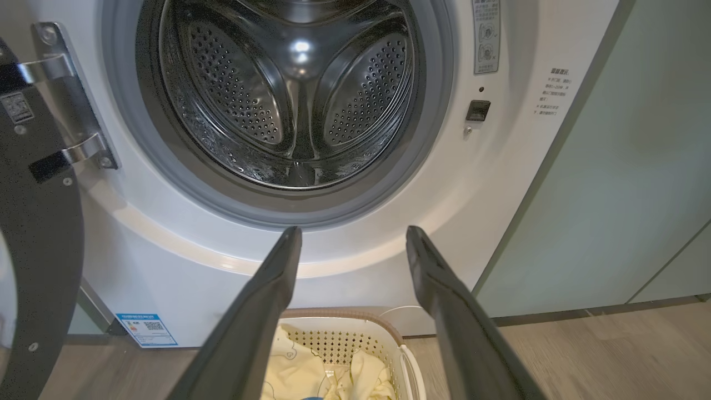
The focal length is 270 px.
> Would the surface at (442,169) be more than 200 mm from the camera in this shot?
Yes.
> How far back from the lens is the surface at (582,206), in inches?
14.5
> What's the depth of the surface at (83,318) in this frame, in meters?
0.427
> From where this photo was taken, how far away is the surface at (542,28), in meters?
0.225
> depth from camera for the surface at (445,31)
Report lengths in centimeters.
23.5
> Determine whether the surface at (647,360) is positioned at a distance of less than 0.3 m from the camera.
No.
